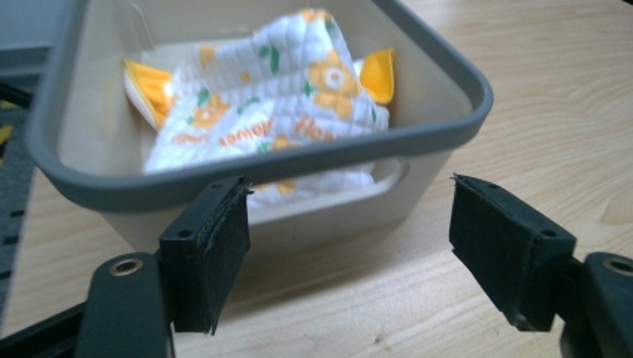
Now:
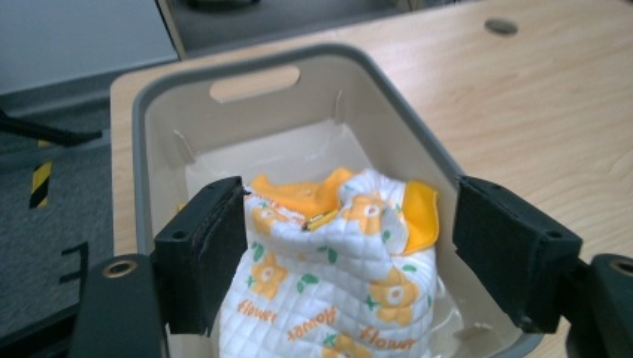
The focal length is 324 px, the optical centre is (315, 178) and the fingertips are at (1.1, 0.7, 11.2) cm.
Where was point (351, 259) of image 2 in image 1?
[292, 51]
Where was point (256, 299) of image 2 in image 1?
[192, 131]
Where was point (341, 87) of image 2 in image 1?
out of view
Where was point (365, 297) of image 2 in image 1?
[303, 88]
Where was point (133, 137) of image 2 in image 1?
out of view
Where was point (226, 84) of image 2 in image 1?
out of view
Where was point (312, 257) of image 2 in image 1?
[255, 71]
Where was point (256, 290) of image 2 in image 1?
[194, 126]
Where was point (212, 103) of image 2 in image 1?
out of view
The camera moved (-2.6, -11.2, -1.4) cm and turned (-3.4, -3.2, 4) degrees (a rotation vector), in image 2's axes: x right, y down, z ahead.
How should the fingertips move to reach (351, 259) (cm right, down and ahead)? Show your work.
In image 1: (292, 51)
Lens distortion: small
Without the rotation = (292, 51) rotated by (3.4, 3.2, -4) degrees = (300, 30)
Shift in y = 30 − 259 = -229 px
Pixels from centre = 30 − 178 = -148 px
Depth = (focal length × move down − pixels from centre × move ahead) ÷ shift = (324 × (-11.2) − (-148) × (-1.4)) ÷ (-229) = (-3628.8 − 207.2) ÷ (-229) = -3836 ÷ (-229) = 16.8 cm
Right of the camera = (x − centre x) × depth ÷ focal length = (351 − 315) × 16.8 ÷ 324 = 1.9 cm
Down from the camera = (y − centre y) × depth ÷ focal length = (259 − 178) × 16.8 ÷ 324 = 4.2 cm
Offset = (right, down, depth) − fingertips = (1.9, 4.2, 16.8) − (1.1, 0.7, 11.2) = (0.8, 3.5, 5.6) cm
Between the fingers? no
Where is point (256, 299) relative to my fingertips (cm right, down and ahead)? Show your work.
In image 1: (192, 131)
Lens distortion: small
Without the rotation = (192, 131) rotated by (3.4, 3.2, -4) degrees = (208, 120)
Shift in y = 120 − 299 = -179 px
Pixels from centre = 120 − 178 = -58 px
Depth = (focal length × move down − pixels from centre × move ahead) ÷ shift = (324 × (-11.2) − (-58) × (-1.4)) ÷ (-179) = (-3628.8 − 81.2) ÷ (-179) = -3710 ÷ (-179) = 20.7 cm
Right of the camera = (x − centre x) × depth ÷ focal length = (256 − 315) × 20.7 ÷ 324 = -3.8 cm
Down from the camera = (y − centre y) × depth ÷ focal length = (299 − 178) × 20.7 ÷ 324 = 7.7 cm
Offset = (right, down, depth) − fingertips = (-3.8, 7.7, 20.7) − (1.1, 0.7, 11.2) = (-4.9, 7.0, 9.5) cm
Between the fingers? no
